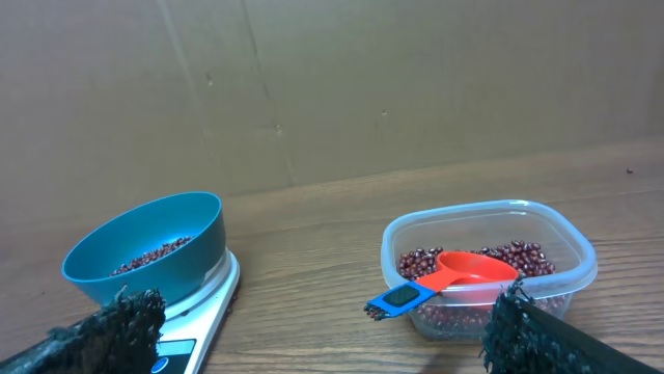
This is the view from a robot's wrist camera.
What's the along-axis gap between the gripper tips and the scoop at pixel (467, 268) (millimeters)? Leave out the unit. 157
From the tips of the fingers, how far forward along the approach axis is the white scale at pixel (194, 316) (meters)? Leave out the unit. 0.187
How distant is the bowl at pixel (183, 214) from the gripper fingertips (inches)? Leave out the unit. 15.8
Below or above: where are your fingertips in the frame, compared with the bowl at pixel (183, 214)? below
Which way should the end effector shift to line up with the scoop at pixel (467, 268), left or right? right
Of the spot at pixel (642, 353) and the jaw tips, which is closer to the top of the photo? the jaw tips
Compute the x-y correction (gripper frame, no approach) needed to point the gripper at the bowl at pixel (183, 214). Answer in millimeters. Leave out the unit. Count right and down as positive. [-196, 149]
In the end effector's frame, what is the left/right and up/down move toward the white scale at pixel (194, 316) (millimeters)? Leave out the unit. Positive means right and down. [-141, 197]
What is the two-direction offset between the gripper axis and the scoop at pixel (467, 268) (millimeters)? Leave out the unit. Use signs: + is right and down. [115, 109]
